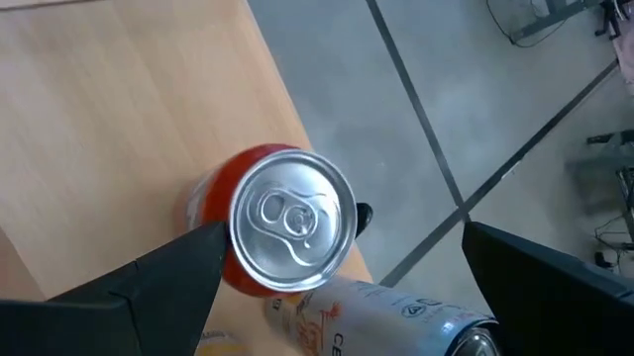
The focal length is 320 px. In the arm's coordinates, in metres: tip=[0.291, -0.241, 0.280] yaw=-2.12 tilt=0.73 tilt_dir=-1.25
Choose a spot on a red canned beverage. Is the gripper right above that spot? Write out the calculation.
Red canned beverage: at (278, 192)
Where the gripper would land: (323, 232)
Error right in the picture ≈ -0.019 m
Error up in the picture ≈ 0.014 m
Picture right, in the arm's axes = (cos(yaw), sin(yaw)) = (cos(-2.12), sin(-2.12)) = (-0.522, -0.853)
Picture up, in the arm's axes = (-sin(yaw), cos(yaw)) = (0.853, -0.522)
Move = error right × picture right + error up × picture up = -0.019 × (-0.522, -0.853) + 0.014 × (0.853, -0.522) = (0.022, 0.009) m
Goal = tip + move = (0.291, -0.241) + (0.022, 0.009) = (0.313, -0.232) m
Distance to move = √(0.022² + 0.009²) = 0.024 m
Lined up (within 0.02 m)? 0.024 ≥ 0.02, so no
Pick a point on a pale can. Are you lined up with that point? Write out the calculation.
Pale can: at (351, 317)
Where the gripper would land: (323, 232)
Error right in the picture ≈ 0.030 m
Error up in the picture ≈ -0.041 m
Picture right, in the arm's axes = (cos(yaw), sin(yaw)) = (cos(-2.12), sin(-2.12)) = (-0.522, -0.853)
Picture up, in the arm's axes = (-sin(yaw), cos(yaw)) = (0.853, -0.522)
Move = error right × picture right + error up × picture up = 0.030 × (-0.522, -0.853) + (-0.041) × (0.853, -0.522) = (-0.051, -0.004) m
Goal = tip + move = (0.291, -0.241) + (-0.051, -0.004) = (0.240, -0.245) m
Distance to move = √((-0.051)² + (-0.004)²) = 0.051 m
Lined up (within 0.02 m)? 0.051 ≥ 0.02, so no
